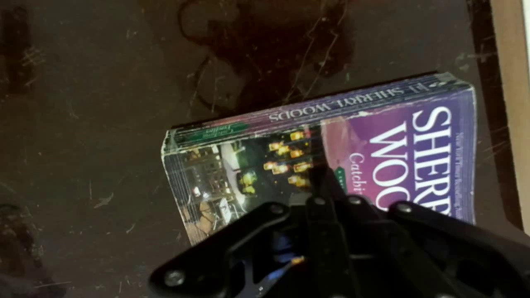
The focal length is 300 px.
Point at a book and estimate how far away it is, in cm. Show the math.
Location: (389, 131)
Edge pixels: (165, 170), (474, 146)
Apparent size = √((474 - 165)² + (170 - 146)²) = 310 px
Real size ≈ 16.5 cm
Depth = focal length · real size / apparent size = 300 · 16.5 / 310 = 16.0 cm
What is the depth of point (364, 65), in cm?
17.6
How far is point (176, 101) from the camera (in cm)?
17.9
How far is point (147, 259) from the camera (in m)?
0.21
